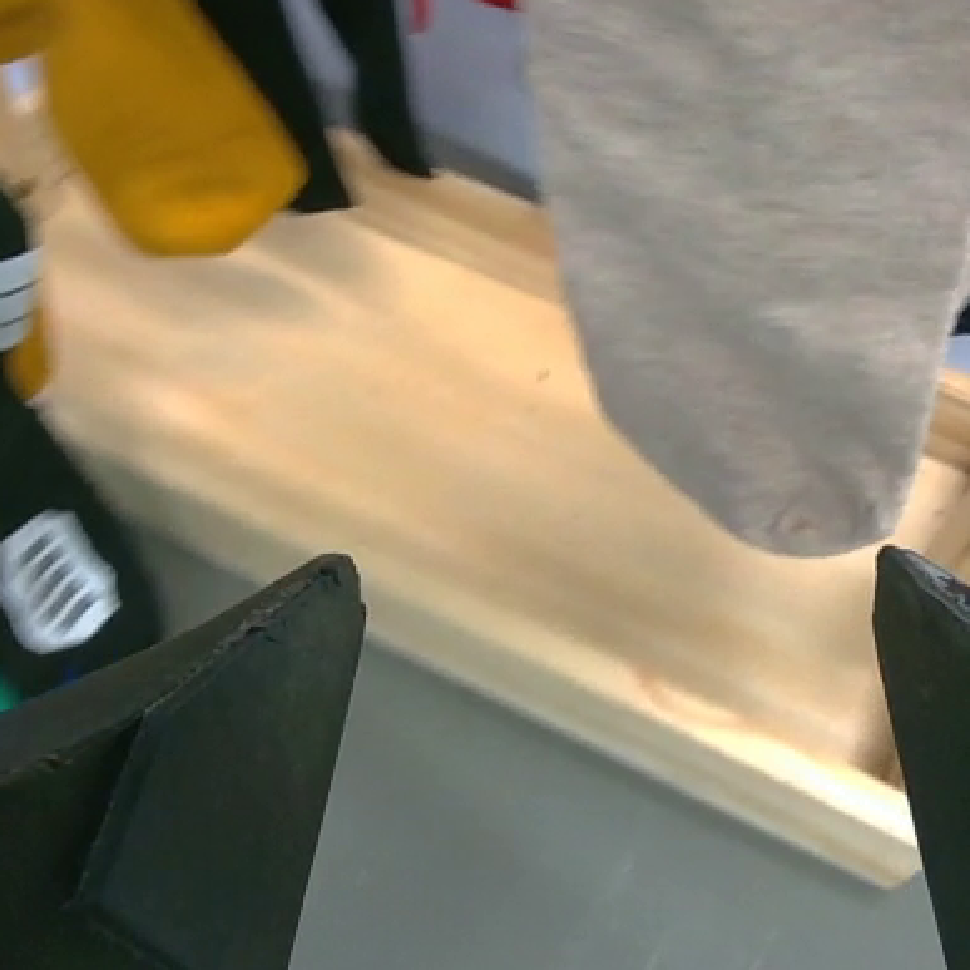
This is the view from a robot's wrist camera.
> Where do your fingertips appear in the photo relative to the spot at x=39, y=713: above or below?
The fingertips appear above the spot at x=39, y=713 in the photo.
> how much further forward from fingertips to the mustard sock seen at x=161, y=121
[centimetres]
Still 24.2 centimetres.
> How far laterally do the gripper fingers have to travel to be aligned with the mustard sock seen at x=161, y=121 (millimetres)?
168 millimetres to the left or so.
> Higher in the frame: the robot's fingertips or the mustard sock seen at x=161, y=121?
The mustard sock seen at x=161, y=121 is higher in the frame.
